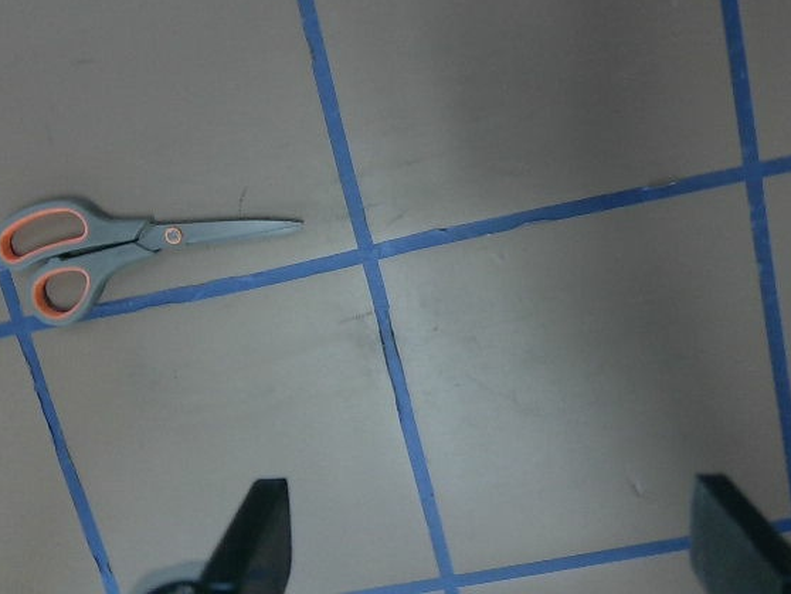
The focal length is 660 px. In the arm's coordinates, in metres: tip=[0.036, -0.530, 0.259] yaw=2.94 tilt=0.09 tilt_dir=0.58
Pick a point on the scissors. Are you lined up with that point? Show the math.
Scissors: at (108, 243)
Where the gripper would land: (481, 275)
Offset right in the image ~ -0.240 m
Offset up in the image ~ 0.021 m
Image right, in the arm's axes = (cos(yaw), sin(yaw)) = (cos(2.94), sin(2.94)) = (-0.980, 0.200)
Image up, in the arm's axes = (-sin(yaw), cos(yaw)) = (-0.200, -0.980)
Move = offset right * image right + offset up * image up = -0.240 * (-0.980, 0.200) + 0.021 * (-0.200, -0.980) = (0.231, -0.069) m
New position = tip + move = (0.036, -0.530) + (0.231, -0.069) = (0.267, -0.599) m
Length of the move = sqrt(0.231**2 + (-0.069)**2) = 0.241 m
Lined up (within 0.02 m)? 0.241 >= 0.02, so no
